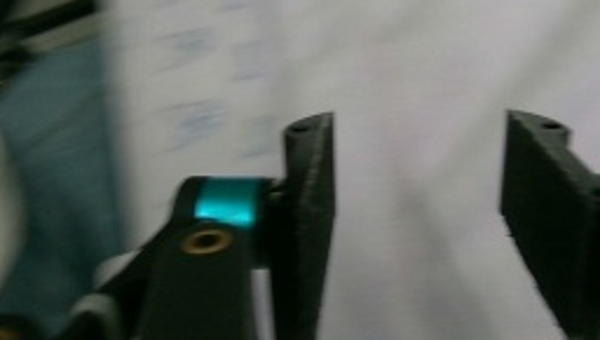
How far does the spot at (134, 141) lie from the point of view of this shot?
Roughly 0.240 m
Tell me: the spot at (48, 92) or the spot at (397, 52), which is nearer the camera?
The spot at (397, 52)
What's the 3D distance the spot at (425, 22) to the spot at (587, 338)?
Roughly 0.179 m
Which is closer to where the photo was taken from, the spot at (587, 338) or the spot at (587, 76)?
The spot at (587, 338)
How far does the camera sit from the spot at (434, 116)?
Roughly 0.198 m
how far is it the spot at (434, 116) to the spot at (397, 52)
Roughly 0.040 m
Could you tell me how far apart the spot at (48, 92) and the spot at (587, 76) really are?
Roughly 0.382 m
Say whether the spot at (425, 22) is located less than 0.09 m from the camera that shot this. Answer yes or no.
No
